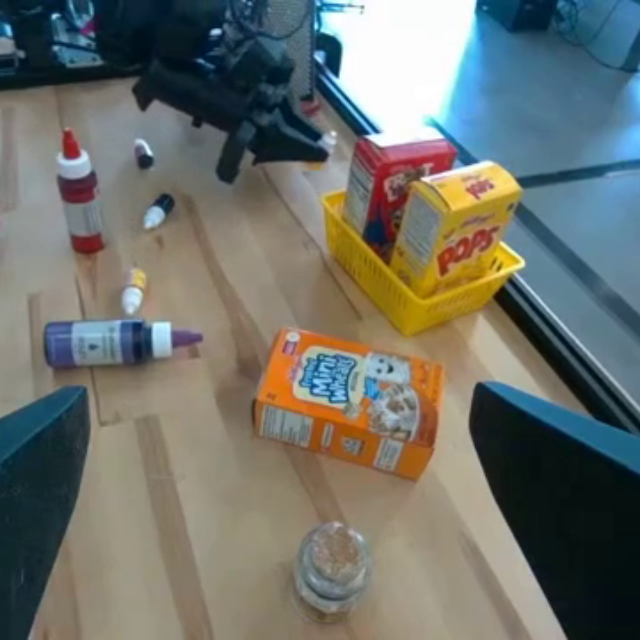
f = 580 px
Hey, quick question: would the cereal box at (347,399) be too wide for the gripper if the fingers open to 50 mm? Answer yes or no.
Yes.
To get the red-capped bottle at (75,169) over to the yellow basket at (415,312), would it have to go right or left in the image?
Right.
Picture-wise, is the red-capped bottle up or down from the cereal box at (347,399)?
Up.
